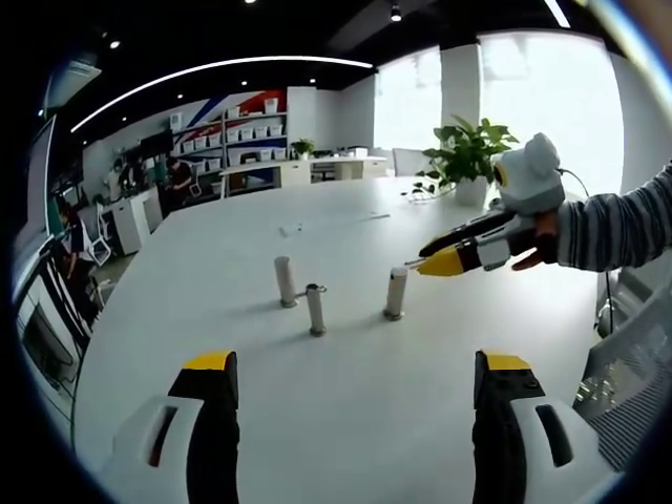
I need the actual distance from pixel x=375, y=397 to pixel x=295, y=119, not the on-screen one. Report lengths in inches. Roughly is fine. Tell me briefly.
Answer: My estimate is 221 in.
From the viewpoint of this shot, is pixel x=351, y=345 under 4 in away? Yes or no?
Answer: No
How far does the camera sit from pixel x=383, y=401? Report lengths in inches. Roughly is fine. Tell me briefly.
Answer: About 7 in from the camera.
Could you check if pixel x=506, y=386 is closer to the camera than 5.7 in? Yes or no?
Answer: Yes
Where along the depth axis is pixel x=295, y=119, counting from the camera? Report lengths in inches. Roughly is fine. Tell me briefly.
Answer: I'd say 175 in.
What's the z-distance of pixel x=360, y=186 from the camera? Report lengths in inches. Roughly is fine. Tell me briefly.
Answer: It's 40 in away.
